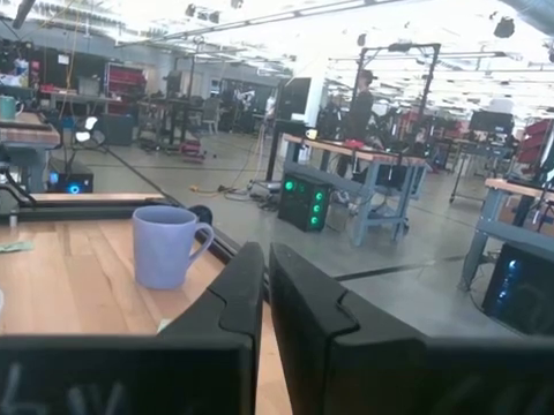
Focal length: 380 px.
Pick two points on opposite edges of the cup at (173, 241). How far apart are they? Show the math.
True size ≈ 11.8 cm
Edge pixels: (173, 208), (173, 288)
Size in pixels = 288 - 208 = 80 px
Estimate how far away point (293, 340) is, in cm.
8.2
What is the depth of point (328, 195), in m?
3.500
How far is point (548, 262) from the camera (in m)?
2.448
